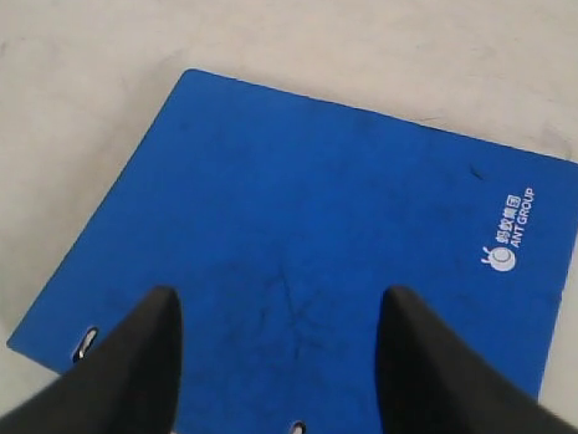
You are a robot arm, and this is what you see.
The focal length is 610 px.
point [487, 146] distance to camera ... 10.1 in
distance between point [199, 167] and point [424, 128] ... 4.0 in
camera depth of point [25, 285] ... 11.3 in
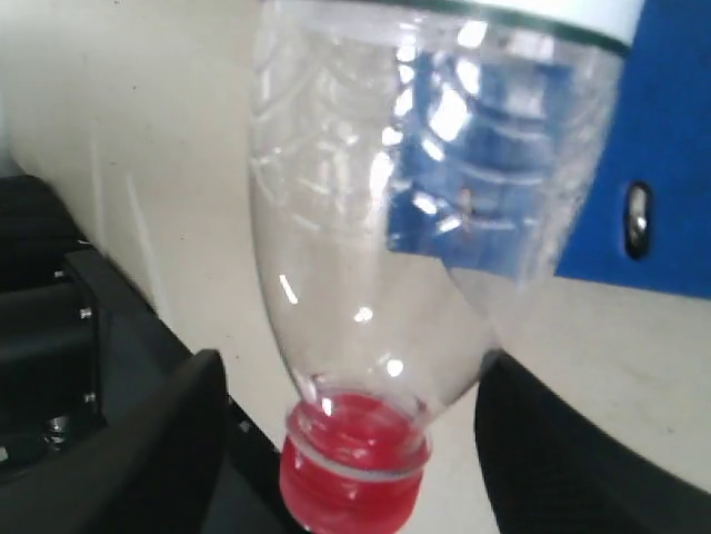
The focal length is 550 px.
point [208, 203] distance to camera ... 11.8 in
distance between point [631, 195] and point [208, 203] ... 9.2 in
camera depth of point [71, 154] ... 20.0 in
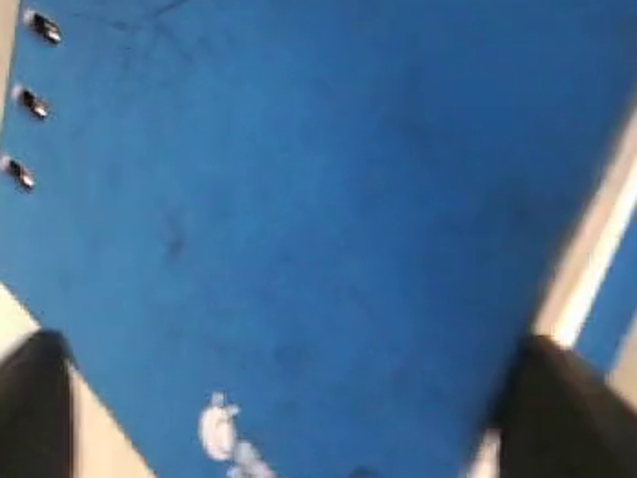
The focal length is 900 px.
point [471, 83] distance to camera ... 4.1 in
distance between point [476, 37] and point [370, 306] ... 1.5 in
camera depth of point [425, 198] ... 4.4 in
